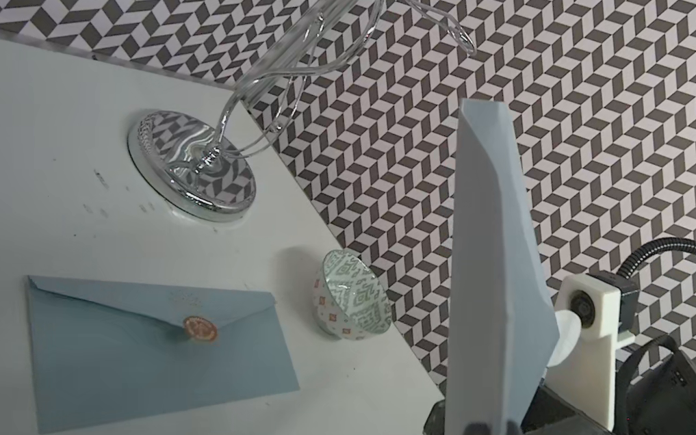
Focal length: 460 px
Looking through the camera, the surface at 457,380 is about 10.0 centimetres away.
The distance between the lens and the surface at 143,423 is 41.0 centimetres.
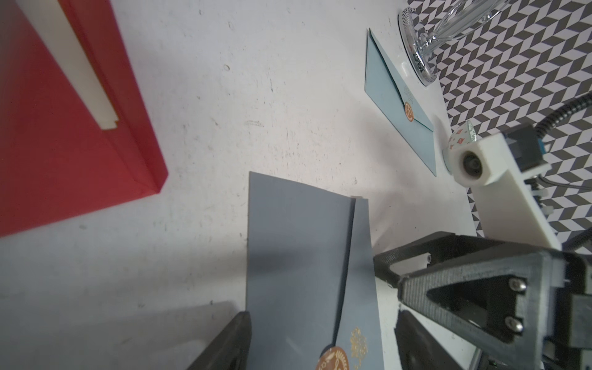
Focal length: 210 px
Looking through the camera, the surface at 80,207 is about 7.0 centimetres away.
The distance between the lens and the surface at 120,288 is 7.3 centimetres.
